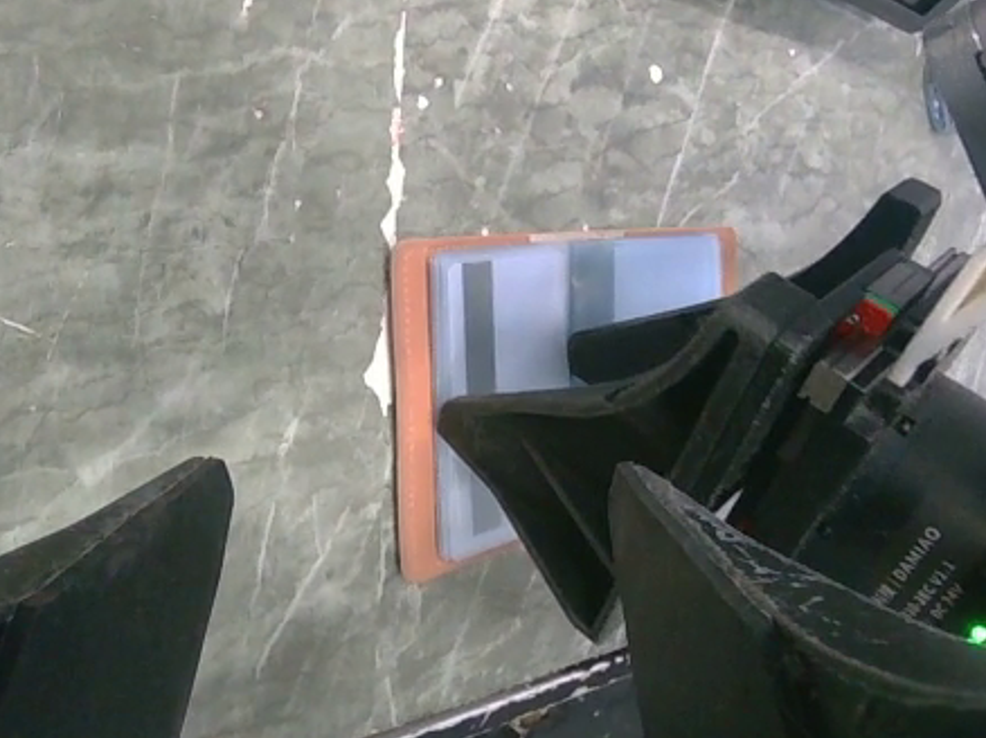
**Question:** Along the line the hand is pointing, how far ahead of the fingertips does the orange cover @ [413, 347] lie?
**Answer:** 3.8 in.

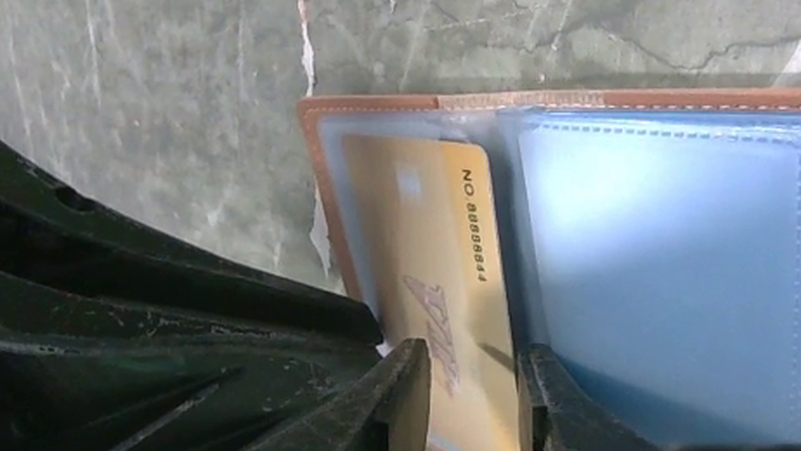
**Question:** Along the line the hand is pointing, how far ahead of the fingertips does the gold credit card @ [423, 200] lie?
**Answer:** 1.1 in.

